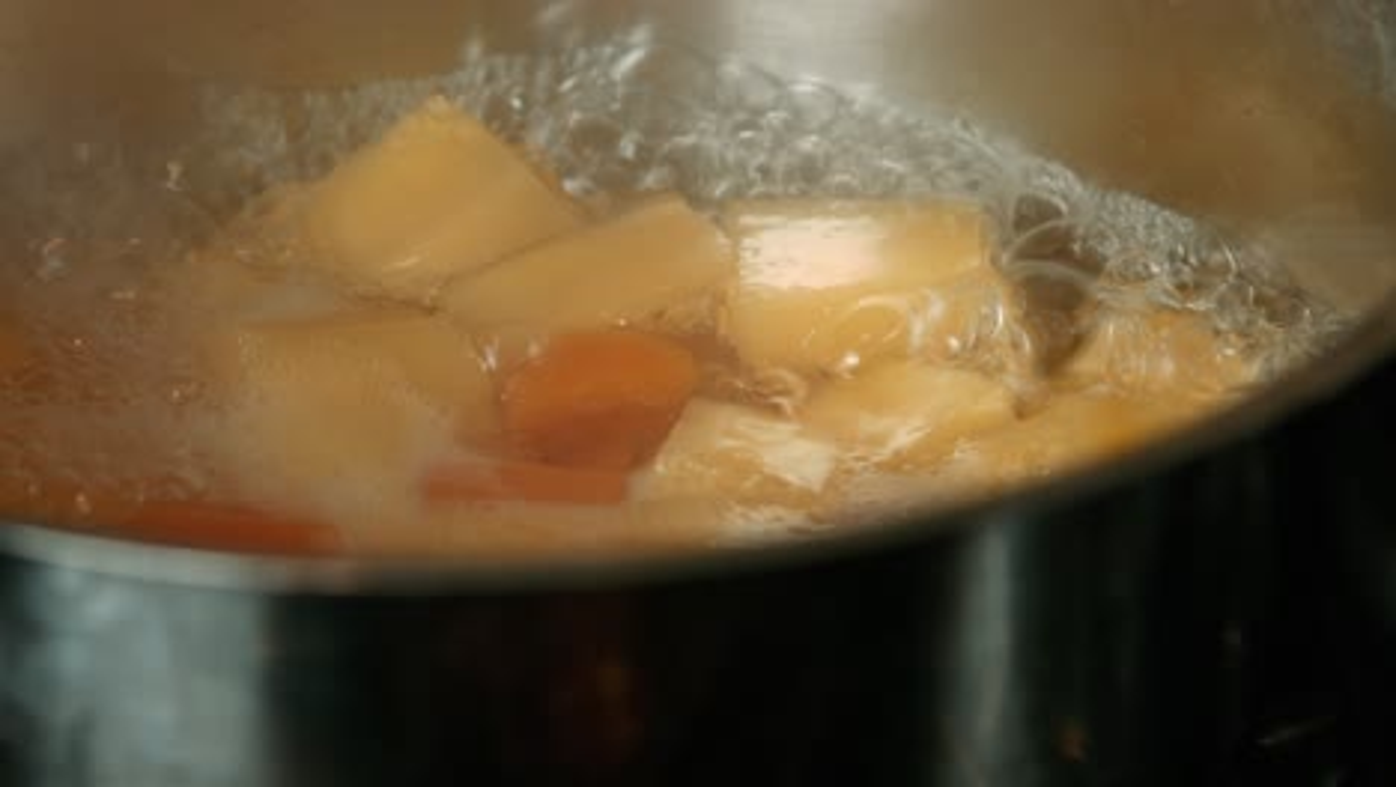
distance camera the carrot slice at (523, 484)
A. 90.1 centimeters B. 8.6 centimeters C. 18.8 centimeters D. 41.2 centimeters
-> D. 41.2 centimeters
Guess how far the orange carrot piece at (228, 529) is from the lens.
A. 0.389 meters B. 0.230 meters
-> A. 0.389 meters
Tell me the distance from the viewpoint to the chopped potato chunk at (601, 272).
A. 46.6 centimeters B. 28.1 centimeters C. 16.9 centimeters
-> A. 46.6 centimeters
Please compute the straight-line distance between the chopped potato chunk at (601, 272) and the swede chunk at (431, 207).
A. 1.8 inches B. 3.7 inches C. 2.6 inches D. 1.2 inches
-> D. 1.2 inches
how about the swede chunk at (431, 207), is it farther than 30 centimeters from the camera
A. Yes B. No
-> A. Yes
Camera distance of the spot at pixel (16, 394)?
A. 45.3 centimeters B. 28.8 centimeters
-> A. 45.3 centimeters
